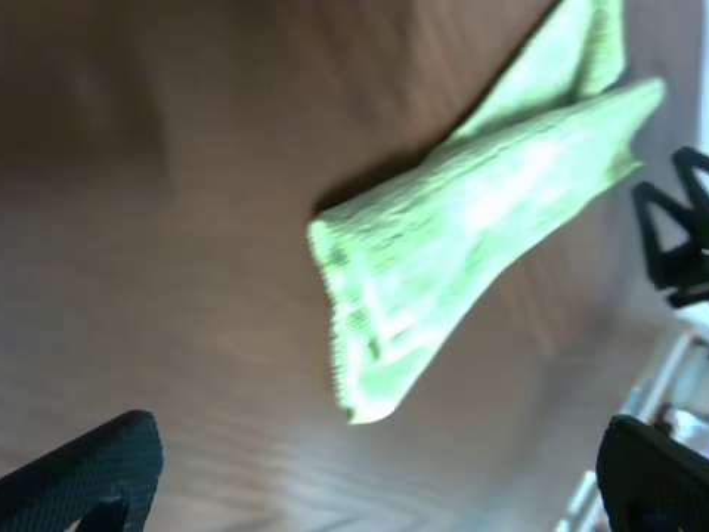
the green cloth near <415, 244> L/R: right
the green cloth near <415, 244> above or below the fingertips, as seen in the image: above
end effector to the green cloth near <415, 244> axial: 12 cm
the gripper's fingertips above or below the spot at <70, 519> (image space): above
